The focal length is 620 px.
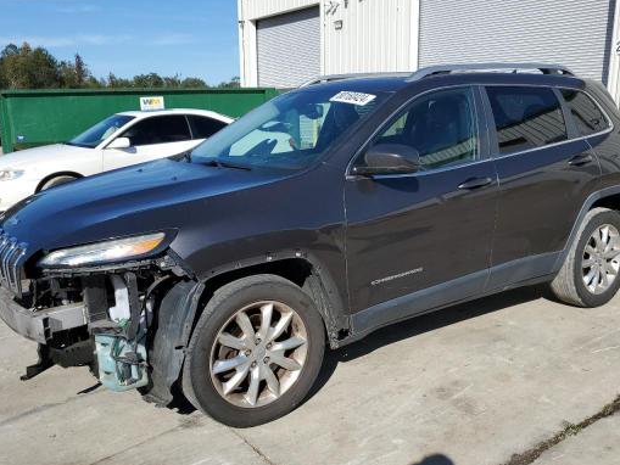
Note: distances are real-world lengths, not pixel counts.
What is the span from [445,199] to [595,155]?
1.59m

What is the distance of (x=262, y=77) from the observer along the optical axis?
83.2 feet

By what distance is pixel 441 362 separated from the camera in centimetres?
400

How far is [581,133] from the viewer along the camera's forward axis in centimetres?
460

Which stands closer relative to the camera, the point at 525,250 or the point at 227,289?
the point at 227,289

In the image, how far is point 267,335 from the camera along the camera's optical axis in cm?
321

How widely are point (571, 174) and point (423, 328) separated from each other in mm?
1519

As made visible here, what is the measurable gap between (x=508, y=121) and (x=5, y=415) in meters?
3.60

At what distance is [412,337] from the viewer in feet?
14.5

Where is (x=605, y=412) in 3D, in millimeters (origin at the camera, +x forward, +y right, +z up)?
(3337, 1598, -970)

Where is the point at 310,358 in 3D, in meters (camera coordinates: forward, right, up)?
(3.35, 0.00, -0.68)

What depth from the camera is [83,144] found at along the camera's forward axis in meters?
9.33

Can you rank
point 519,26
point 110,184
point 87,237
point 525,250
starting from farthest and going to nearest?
point 519,26 → point 525,250 → point 110,184 → point 87,237

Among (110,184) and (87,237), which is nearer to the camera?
(87,237)

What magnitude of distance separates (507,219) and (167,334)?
2.32m

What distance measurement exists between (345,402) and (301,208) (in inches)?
45.1

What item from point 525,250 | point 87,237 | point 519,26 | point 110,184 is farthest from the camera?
point 519,26

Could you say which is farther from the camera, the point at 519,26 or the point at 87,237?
the point at 519,26

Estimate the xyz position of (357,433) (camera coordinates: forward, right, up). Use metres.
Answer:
(3.19, 0.25, -1.04)

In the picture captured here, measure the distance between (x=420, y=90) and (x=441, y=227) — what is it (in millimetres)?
843

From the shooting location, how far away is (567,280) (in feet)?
15.4

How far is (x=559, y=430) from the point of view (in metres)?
3.17

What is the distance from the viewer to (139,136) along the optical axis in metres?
9.40
